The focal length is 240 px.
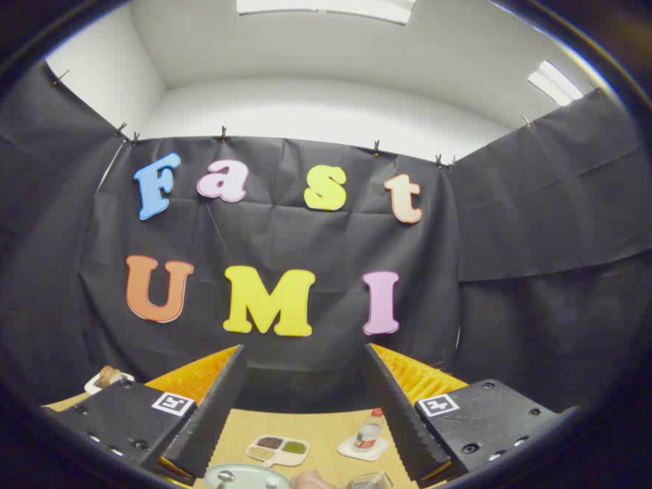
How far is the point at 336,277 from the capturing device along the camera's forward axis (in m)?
0.94

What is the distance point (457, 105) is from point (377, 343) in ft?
9.30

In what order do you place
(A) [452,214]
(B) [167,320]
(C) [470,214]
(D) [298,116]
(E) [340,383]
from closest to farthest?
(B) [167,320] < (E) [340,383] < (C) [470,214] < (A) [452,214] < (D) [298,116]

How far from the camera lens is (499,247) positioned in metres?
0.82

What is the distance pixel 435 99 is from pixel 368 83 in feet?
2.58

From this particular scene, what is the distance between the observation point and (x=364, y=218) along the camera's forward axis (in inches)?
41.48

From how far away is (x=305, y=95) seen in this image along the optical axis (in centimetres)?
173.2

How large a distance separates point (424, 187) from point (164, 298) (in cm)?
138.3

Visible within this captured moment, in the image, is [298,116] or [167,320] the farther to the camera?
[298,116]

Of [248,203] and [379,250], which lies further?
[379,250]

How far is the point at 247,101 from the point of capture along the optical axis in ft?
5.41

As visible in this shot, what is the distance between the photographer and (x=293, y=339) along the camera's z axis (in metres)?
0.82

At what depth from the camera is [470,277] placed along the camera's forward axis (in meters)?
0.94

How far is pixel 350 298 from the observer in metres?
0.92

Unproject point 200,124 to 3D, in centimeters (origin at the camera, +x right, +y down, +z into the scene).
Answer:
(-104.3, -116.6, 153.4)

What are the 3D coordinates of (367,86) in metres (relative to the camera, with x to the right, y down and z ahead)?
(0.462, -1.875, 1.884)

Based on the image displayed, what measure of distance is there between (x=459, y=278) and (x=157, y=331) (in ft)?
4.44

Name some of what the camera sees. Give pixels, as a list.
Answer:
- square black-and-white marker (173, 403)
